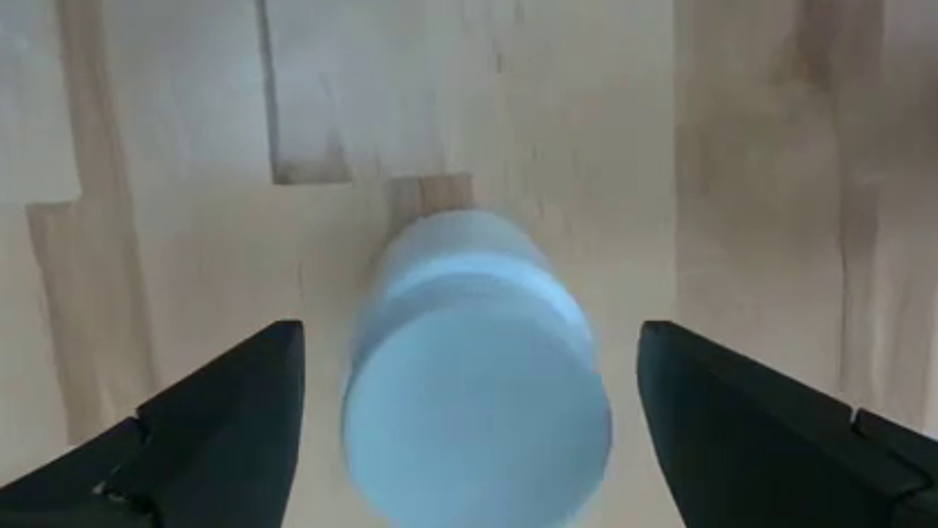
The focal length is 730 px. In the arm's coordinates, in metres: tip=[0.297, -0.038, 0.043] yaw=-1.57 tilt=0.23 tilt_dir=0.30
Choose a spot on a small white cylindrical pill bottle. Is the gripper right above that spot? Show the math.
Small white cylindrical pill bottle: at (475, 382)
Going straight down, the gripper lands at: (487, 362)
Gap right in the picture ≈ -0.002 m
Gap up in the picture ≈ 0.003 m
Picture right, in the arm's axes = (cos(yaw), sin(yaw)) = (cos(-1.57), sin(-1.57)) = (0.001, -1.000)
Picture up, in the arm's axes = (-sin(yaw), cos(yaw)) = (1.000, 0.001)
Move = gap right × picture right + gap up × picture up = -0.002 × (0.001, -1.000) + 0.003 × (1.000, 0.001) = (0.003, 0.002) m
New position = tip + move = (0.297, -0.038) + (0.003, 0.002) = (0.300, -0.036) m
Distance to move = √(0.003² + 0.002²) = 0.004 m
Lined up (within 0.02 m)? 0.004 < 0.02, so yes
